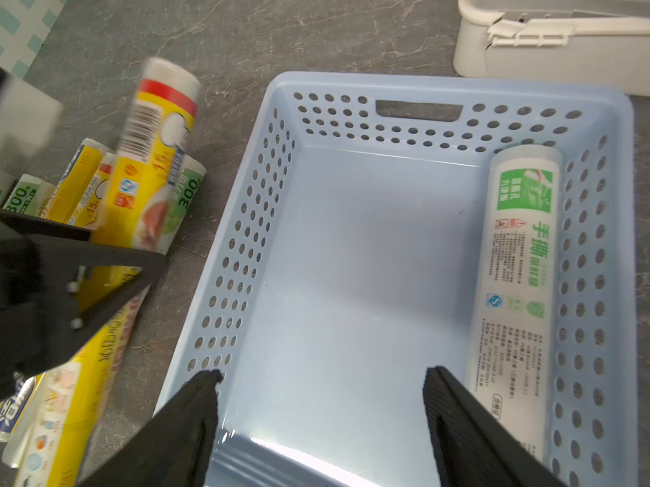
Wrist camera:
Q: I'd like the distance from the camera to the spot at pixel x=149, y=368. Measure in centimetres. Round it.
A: approximately 28 centimetres
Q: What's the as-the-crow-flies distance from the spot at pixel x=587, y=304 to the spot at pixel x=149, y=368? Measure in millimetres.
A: approximately 371 millimetres
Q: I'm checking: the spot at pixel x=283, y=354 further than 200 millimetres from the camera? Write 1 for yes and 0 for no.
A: 1
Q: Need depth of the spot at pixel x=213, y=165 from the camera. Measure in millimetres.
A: approximately 336 millimetres
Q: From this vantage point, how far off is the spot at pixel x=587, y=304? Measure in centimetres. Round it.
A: approximately 17 centimetres
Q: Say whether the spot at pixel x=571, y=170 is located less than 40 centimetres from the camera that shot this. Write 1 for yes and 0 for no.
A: 1
